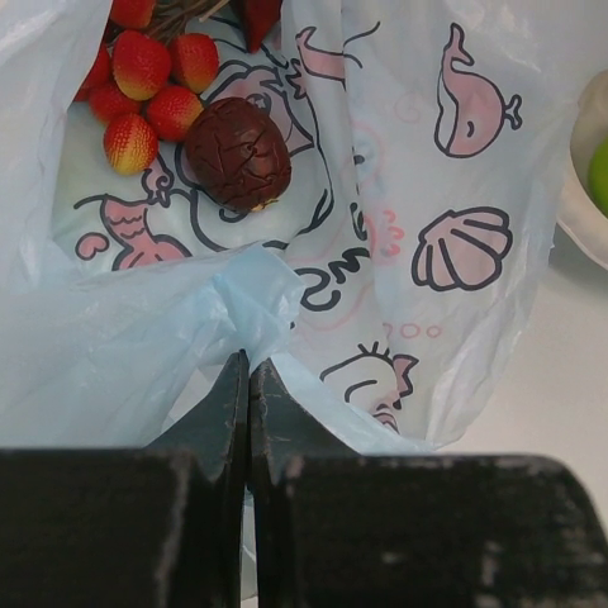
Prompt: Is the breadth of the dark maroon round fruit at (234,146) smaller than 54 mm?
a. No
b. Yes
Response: a

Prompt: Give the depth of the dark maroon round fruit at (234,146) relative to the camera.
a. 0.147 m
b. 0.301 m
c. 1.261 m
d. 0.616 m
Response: b

